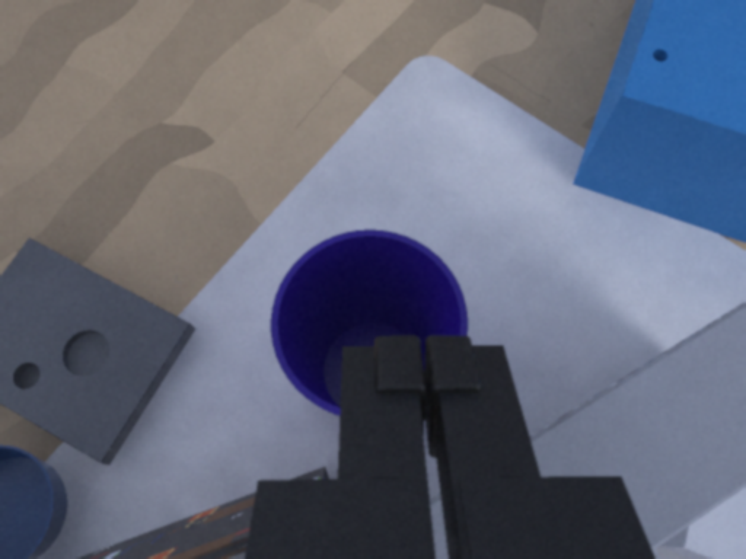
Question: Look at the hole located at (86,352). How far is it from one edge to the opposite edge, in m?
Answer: 0.021

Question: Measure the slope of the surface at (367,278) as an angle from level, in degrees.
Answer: 84

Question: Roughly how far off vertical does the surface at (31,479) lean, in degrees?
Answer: 90

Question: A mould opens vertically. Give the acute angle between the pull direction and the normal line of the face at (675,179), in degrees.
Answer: 90

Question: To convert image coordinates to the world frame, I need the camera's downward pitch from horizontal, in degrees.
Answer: 71

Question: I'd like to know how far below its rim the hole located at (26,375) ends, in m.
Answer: 0.007

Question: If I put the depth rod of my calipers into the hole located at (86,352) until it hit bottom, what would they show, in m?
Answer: 0.005

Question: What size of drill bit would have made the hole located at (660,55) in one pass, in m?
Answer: 0.006

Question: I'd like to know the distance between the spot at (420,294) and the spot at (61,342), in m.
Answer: 0.163

